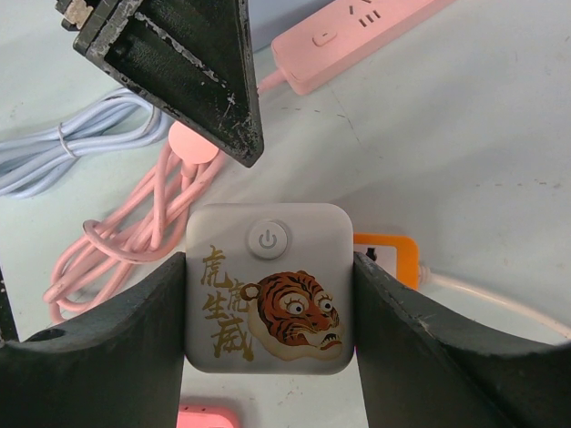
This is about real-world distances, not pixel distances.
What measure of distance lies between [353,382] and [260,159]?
180 mm

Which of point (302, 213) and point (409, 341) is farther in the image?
point (302, 213)

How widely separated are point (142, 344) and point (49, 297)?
0.718 ft

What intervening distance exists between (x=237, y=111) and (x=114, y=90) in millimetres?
179

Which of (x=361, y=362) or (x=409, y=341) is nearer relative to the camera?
(x=409, y=341)

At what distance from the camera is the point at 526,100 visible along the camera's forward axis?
30.7cm

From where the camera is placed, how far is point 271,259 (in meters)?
0.126

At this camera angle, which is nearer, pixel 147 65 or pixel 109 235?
pixel 147 65

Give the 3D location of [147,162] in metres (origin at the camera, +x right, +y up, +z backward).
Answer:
(-0.113, 0.042, -0.319)

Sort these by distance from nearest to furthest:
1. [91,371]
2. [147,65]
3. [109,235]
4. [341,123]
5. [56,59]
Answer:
[91,371] → [147,65] → [109,235] → [341,123] → [56,59]

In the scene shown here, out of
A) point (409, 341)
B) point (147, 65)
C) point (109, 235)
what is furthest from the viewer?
point (109, 235)

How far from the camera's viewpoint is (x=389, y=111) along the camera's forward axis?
1.027 ft

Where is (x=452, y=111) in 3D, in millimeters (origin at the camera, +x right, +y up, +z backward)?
(130, 80, -310)

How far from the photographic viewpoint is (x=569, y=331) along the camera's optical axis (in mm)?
273

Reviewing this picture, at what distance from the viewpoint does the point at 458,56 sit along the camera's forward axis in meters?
0.317

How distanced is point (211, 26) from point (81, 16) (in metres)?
0.048

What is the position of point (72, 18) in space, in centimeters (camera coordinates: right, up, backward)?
(-7.5, 6.9, -13.5)

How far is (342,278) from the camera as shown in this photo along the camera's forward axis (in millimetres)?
127

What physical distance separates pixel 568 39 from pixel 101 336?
38.7cm

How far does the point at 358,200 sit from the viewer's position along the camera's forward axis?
0.991 feet

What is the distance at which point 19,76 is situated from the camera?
1.128ft

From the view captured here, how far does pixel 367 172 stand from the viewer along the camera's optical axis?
0.305 metres

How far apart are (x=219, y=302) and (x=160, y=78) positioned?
0.097 metres
